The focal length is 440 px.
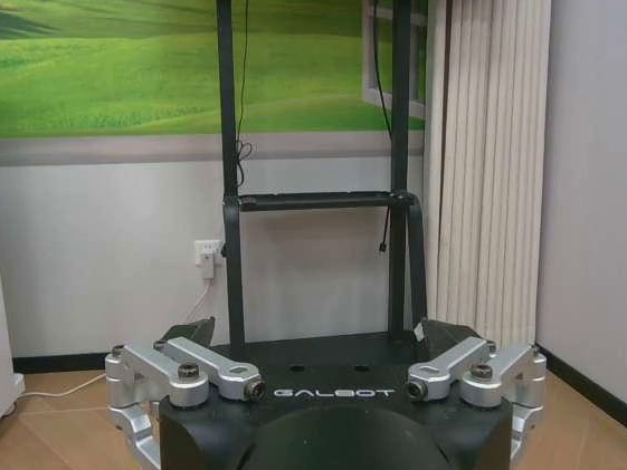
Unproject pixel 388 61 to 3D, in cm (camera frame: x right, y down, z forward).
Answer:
(24.2, -56.5, 141.8)

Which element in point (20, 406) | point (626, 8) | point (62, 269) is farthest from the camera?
point (62, 269)

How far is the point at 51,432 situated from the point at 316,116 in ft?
3.910

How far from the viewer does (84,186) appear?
135.6 centimetres

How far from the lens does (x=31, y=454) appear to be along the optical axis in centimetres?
106.9

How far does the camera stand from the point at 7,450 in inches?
42.73

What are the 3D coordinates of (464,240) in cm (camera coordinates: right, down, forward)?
(48.0, 1.7, 141.4)

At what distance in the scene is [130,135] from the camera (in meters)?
1.347

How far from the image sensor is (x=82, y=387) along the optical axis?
1.362m

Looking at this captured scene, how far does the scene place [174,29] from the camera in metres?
1.304

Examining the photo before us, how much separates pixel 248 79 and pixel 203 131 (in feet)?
0.707

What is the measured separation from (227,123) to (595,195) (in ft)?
3.504

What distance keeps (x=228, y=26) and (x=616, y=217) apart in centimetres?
118.0

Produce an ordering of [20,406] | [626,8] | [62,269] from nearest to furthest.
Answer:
1. [626,8]
2. [20,406]
3. [62,269]

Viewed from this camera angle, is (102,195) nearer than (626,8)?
No

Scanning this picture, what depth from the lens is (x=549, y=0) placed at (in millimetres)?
1308

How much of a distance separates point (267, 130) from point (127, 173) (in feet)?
1.533

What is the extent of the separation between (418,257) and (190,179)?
75.3 centimetres

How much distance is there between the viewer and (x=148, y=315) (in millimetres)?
1470

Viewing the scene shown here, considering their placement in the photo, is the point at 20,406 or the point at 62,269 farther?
the point at 62,269

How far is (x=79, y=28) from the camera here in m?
1.264

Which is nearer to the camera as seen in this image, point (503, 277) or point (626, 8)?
point (626, 8)

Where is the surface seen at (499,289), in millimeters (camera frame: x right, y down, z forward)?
(611, 180, 1467)
